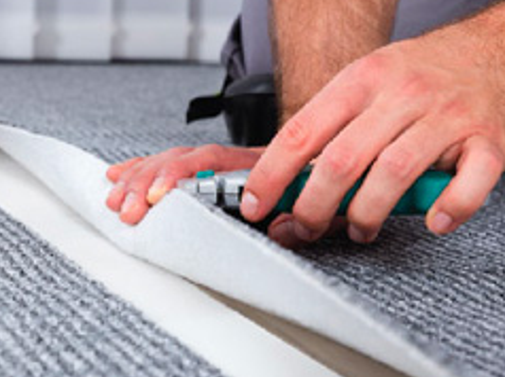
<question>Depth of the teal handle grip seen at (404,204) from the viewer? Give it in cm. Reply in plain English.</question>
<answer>Depth: 91.5cm.</answer>
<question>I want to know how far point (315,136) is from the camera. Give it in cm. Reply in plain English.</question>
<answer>Depth: 90.6cm.</answer>
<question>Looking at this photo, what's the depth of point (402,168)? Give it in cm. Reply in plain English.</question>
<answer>It's 89.2cm away.</answer>
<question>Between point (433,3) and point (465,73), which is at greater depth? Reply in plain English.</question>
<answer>Point (433,3) is farther.</answer>
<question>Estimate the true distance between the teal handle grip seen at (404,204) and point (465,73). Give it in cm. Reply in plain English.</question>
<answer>Approximately 8.4cm.</answer>
